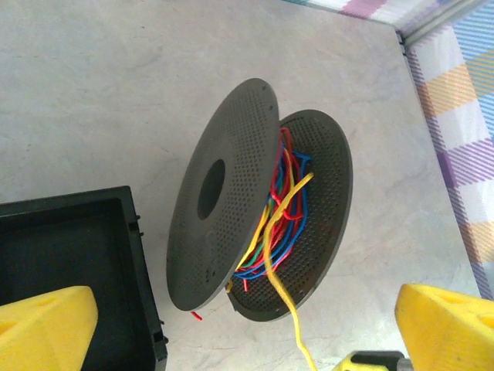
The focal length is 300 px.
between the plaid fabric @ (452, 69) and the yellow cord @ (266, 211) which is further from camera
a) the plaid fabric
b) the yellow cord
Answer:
a) the plaid fabric
